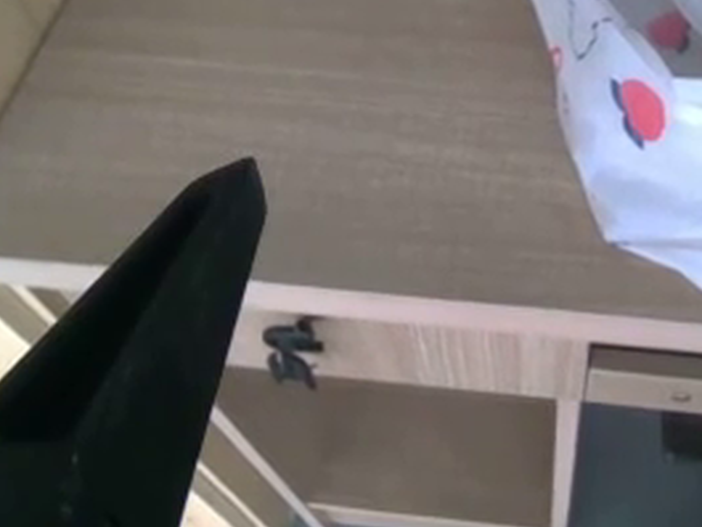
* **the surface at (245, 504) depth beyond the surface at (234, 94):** 43.1 centimeters
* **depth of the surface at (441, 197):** 41.7 centimeters
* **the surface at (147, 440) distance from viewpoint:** 10.0 centimeters
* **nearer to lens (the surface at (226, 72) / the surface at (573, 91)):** the surface at (573, 91)
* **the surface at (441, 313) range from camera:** 39.8 centimeters
